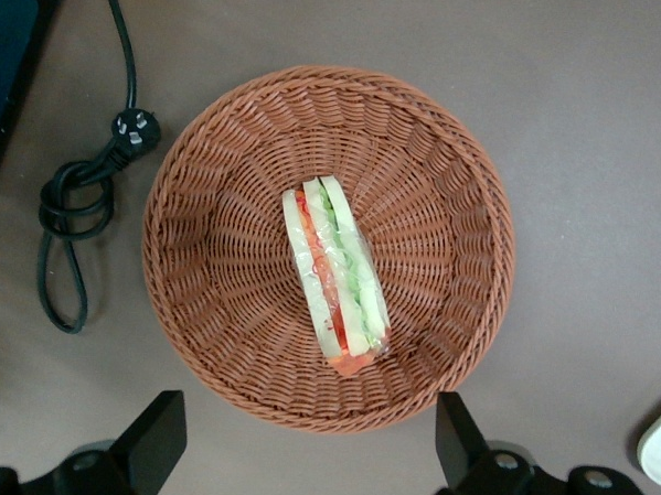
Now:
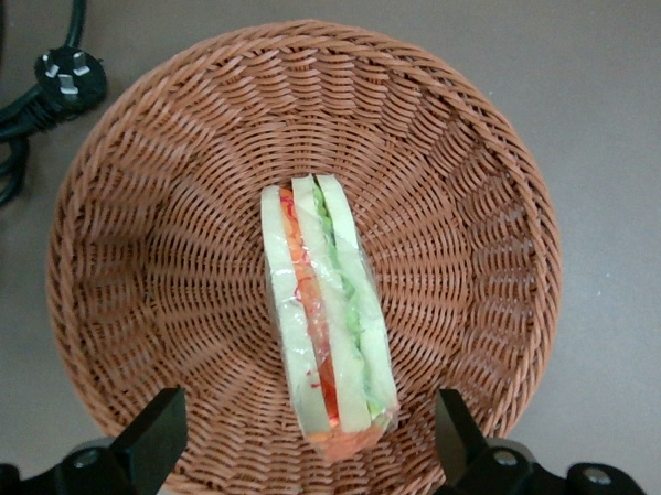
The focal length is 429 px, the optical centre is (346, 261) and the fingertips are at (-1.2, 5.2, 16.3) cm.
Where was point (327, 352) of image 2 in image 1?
[337, 306]
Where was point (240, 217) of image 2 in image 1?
[269, 215]
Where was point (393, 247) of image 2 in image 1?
[386, 223]
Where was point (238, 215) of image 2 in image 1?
[268, 213]
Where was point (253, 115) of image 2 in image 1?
[268, 136]
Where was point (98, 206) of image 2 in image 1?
[170, 222]
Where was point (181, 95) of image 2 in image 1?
[215, 135]
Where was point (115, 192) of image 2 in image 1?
[180, 210]
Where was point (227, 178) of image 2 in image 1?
[256, 186]
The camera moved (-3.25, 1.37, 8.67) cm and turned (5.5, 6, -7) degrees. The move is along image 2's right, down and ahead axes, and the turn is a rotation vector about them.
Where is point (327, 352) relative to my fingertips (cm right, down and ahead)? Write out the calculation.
Match in image 1: (337, 306)
Lens distortion: small
Corrected for the turn = (337, 306) rotated by (-5.5, -6, 7) degrees = (283, 344)
Parallax in x = 283 - 327 = -44 px
Pixels from centre = 283 - 346 = -63 px
Depth = (focal length * move right - pixels from centre * move ahead) / parallax = (429 * (-3.25) - (-63) * 8.67) / (-44) = (-1394.25 - (-546.21)) / (-44) = -848.04 / (-44) = 19.3 cm
Right of the camera = (x - centre x) * depth / focal length = (327 - 346) * 19.3 / 429 = -0.9 cm
Down from the camera = (y - centre y) * depth / focal length = (352 - 261) * 19.3 / 429 = 4.1 cm
Offset = (right, down, depth) - fingertips = (-0.9, 4.1, 19.3) - (-1.2, 5.2, 16.3) = (0.3, -1.1, 3.0) cm
If I closed now, would that point be between the fingertips? no
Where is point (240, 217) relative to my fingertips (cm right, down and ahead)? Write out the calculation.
Match in image 1: (269, 215)
Lens distortion: small
Corrected for the turn = (269, 215) rotated by (-5.5, -6, 7) degrees = (226, 244)
Parallax in y = 244 - 217 = 27 px
Pixels from centre = 244 - 261 = -17 px
Depth = (focal length * move down - pixels from centre * move ahead) / parallax = (429 * 1.37 - (-17) * 8.67) / 27 = (587.73 - (-147.39)) / 27 = 735.12 / 27 = 27.2 cm
Right of the camera = (x - centre x) * depth / focal length = (240 - 346) * 27.2 / 429 = -6.7 cm
Down from the camera = (y - centre y) * depth / focal length = (217 - 261) * 27.2 / 429 = -2.8 cm
Offset = (right, down, depth) - fingertips = (-6.7, -2.8, 27.2) - (-1.2, 5.2, 16.3) = (-5.5, -8.0, 10.9) cm
If I closed now, would that point be between the fingertips? no
